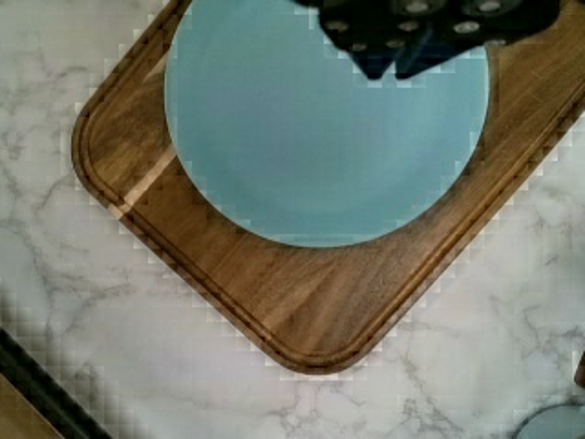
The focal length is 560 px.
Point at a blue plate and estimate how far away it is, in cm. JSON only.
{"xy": [322, 152], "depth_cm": 45.7}
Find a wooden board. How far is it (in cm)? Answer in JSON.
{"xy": [313, 300], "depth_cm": 45.9}
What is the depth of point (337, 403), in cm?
46.1
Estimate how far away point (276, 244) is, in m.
0.465
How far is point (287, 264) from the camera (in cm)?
46.3
